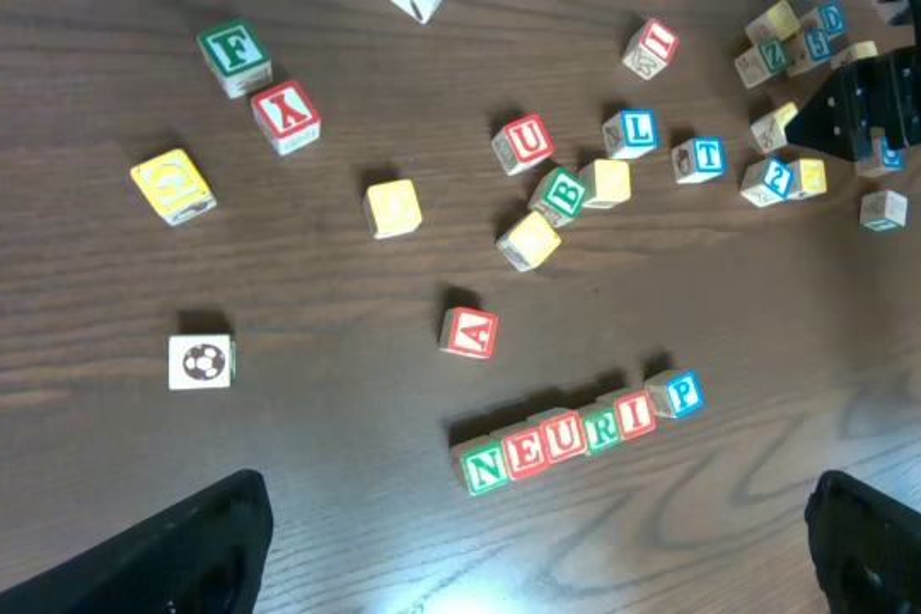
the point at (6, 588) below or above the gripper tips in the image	Below
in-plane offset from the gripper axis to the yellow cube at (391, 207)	Left by 0.09 metres and down by 0.03 metres
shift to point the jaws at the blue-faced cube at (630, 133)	Right by 0.07 metres and up by 0.00 metres
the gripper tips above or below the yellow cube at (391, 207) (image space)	Below
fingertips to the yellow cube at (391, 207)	0.30 metres
